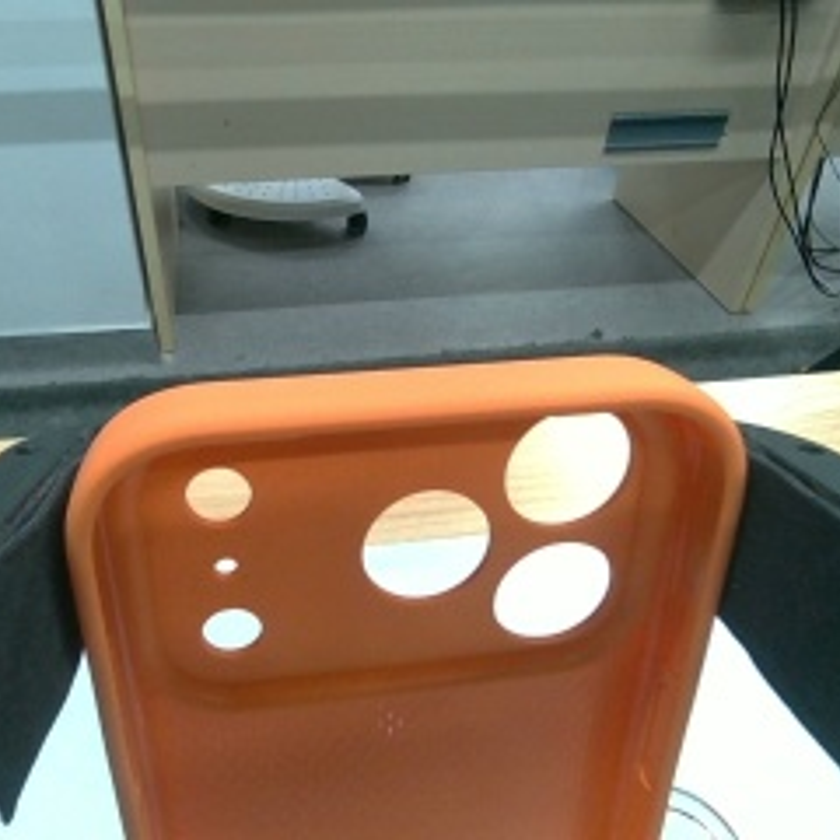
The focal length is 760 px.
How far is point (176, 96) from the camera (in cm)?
118.3
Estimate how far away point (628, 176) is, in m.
1.950
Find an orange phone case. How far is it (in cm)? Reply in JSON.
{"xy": [390, 715], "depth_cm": 9.3}
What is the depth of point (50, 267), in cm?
129.9
